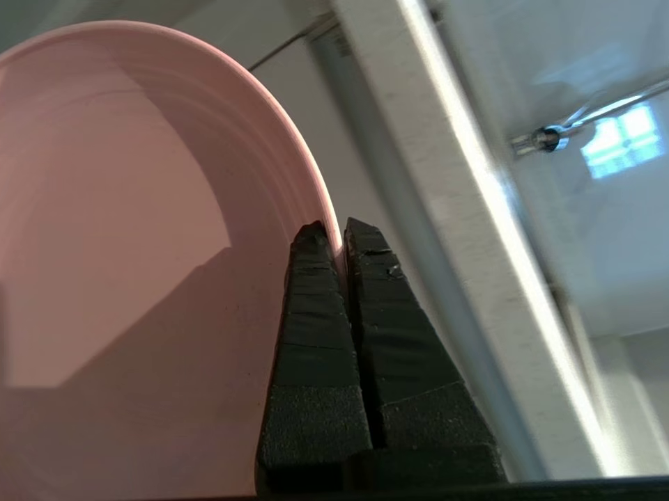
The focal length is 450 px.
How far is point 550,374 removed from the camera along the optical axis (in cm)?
31.7

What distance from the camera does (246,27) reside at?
1.106 feet

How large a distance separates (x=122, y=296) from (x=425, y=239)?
0.225 meters

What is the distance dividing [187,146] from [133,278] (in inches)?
2.26

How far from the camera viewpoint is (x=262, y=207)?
0.159m

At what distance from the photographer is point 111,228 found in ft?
0.592

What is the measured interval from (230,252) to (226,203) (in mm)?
18

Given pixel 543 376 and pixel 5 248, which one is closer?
pixel 5 248

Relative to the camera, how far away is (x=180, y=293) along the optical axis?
0.170 m

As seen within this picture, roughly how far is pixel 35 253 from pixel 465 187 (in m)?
0.243

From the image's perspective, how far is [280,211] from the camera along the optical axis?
0.155 meters

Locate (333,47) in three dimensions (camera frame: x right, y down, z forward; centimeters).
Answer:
(-0.1, -14.3, 32.1)

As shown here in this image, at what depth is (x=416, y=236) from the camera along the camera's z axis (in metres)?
0.344

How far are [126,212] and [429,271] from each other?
9.20 inches

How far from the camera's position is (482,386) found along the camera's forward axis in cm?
36.1

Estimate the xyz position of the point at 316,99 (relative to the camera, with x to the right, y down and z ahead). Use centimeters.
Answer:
(-1.4, -11.2, 33.6)

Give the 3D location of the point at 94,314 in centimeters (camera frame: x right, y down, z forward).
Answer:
(-9.7, 2.6, 17.7)

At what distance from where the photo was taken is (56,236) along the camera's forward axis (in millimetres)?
183

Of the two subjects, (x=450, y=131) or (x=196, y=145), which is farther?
(x=450, y=131)

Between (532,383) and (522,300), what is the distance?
0.064 meters

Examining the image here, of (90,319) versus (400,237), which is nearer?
(90,319)
